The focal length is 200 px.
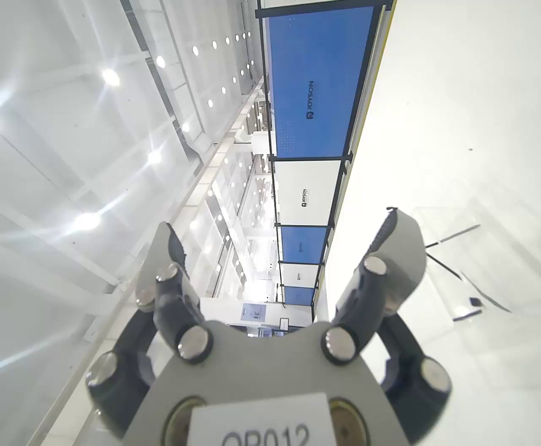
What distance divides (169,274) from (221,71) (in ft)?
22.133

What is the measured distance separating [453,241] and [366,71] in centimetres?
225.8

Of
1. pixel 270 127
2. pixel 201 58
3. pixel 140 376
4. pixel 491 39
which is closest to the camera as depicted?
pixel 140 376

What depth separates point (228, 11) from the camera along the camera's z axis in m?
5.310

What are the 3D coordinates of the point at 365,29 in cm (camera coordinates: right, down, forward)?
(78.0, -155.9, 160.7)

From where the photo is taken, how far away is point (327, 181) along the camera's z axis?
280.8cm

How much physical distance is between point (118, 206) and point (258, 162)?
3.656m

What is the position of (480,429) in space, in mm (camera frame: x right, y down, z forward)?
(164, 173, 147)

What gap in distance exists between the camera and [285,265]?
169.36 inches

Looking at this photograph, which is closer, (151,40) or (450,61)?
(450,61)

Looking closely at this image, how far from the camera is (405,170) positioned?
26.4 centimetres

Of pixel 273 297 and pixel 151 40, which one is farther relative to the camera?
pixel 273 297

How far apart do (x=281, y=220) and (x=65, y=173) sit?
3217 mm

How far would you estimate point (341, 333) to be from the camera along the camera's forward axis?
58 millimetres

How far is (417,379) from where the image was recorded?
0.062 meters

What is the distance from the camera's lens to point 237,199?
5741 millimetres

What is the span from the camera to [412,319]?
0.241 metres
